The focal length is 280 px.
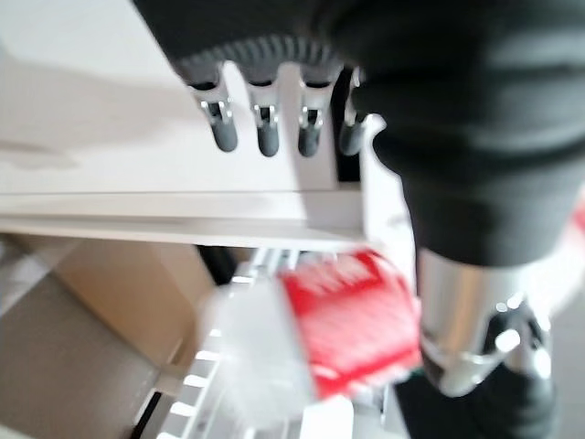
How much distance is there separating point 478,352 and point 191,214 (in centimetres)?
36.5

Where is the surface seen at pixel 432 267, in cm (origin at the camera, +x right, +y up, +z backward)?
(3.4, -0.8, -7.2)

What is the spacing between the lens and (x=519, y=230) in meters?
0.056

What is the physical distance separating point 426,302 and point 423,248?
17 millimetres

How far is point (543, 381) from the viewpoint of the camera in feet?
0.515

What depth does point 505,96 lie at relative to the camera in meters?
0.044

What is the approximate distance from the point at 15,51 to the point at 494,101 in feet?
1.406

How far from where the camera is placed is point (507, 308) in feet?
0.222

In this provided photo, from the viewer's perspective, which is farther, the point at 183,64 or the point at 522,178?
the point at 183,64

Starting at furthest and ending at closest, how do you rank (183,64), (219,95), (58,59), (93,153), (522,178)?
1. (93,153)
2. (58,59)
3. (219,95)
4. (183,64)
5. (522,178)

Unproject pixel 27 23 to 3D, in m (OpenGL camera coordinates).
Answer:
(-0.251, 0.197, -0.259)

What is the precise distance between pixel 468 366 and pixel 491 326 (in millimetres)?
16

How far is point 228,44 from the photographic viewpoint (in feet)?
0.221

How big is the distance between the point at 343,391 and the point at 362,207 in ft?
0.720

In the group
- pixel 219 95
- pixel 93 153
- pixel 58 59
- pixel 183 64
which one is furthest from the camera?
pixel 93 153

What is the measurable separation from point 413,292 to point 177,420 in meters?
0.278

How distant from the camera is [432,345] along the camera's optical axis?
0.083 m

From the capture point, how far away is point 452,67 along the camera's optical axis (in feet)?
0.148

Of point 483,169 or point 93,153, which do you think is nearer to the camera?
point 483,169

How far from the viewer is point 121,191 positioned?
386mm

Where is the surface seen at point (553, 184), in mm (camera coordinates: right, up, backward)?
(45, 9, -51)

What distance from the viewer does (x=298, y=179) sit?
11.96 inches
